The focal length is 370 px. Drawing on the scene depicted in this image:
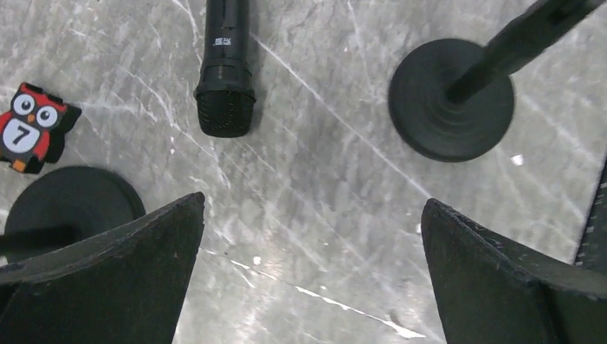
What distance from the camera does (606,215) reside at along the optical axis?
0.31 m

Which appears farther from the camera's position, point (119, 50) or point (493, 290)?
point (119, 50)

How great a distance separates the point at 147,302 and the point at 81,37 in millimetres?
333

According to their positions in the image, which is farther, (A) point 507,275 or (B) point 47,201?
(B) point 47,201

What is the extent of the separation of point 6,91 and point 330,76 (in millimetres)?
295

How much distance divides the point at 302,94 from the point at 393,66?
86mm

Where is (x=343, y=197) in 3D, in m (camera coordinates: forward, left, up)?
(0.326, -0.035, -0.022)

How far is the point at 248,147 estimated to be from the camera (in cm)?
33.4

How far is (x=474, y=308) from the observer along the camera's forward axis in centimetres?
9.5

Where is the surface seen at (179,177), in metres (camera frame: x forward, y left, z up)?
(0.336, 0.108, -0.004)

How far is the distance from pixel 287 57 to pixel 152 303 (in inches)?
10.59

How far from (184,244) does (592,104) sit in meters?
0.36

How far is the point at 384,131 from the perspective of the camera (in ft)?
1.07

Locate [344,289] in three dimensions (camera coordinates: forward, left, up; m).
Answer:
(0.320, -0.035, -0.100)

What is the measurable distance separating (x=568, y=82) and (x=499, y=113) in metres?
0.08

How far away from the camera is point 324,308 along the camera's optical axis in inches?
12.60

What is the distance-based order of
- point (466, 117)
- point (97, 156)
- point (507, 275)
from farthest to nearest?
point (97, 156) > point (466, 117) > point (507, 275)

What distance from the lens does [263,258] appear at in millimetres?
326

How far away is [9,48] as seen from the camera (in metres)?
0.35

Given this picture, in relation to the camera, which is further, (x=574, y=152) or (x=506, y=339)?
(x=574, y=152)

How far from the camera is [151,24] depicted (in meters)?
0.35

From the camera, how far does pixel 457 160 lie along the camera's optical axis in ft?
1.04

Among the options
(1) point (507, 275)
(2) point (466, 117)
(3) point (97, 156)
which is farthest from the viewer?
(3) point (97, 156)
